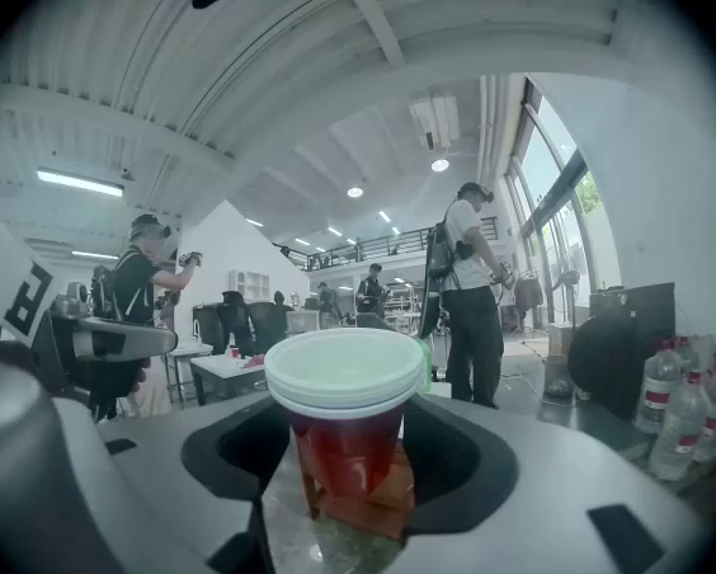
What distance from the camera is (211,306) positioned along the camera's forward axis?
7.383ft

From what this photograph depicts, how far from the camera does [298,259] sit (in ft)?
26.09

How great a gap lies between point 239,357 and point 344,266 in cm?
601.0

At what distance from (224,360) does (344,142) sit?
6203 mm

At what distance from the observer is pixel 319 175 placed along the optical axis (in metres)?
6.36

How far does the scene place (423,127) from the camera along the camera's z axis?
144.91 inches

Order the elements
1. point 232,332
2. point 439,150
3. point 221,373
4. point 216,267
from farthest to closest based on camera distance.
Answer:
point 439,150 > point 216,267 > point 232,332 > point 221,373

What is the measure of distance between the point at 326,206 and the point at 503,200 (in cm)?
618.8

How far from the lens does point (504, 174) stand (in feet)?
13.76

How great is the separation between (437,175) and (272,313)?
6.55m

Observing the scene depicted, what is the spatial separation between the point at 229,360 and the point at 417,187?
702.2cm

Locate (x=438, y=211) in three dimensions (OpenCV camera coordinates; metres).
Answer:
(2.673, -2.525, 5.936)

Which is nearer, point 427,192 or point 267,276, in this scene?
point 267,276

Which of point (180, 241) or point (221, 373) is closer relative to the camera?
point (221, 373)

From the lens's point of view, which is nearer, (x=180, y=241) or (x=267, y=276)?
(x=180, y=241)

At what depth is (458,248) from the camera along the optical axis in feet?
3.78

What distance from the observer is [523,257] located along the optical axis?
4.04 metres

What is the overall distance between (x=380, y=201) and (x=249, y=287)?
5324 millimetres

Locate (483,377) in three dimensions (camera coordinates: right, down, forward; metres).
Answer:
(0.778, 0.549, 0.992)

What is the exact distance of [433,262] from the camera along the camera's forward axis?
1242mm

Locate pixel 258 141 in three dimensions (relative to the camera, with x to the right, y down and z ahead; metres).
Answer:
(-0.964, -1.453, 1.516)

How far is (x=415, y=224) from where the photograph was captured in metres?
6.36

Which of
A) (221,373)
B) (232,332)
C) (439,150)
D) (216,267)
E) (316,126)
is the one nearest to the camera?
(221,373)
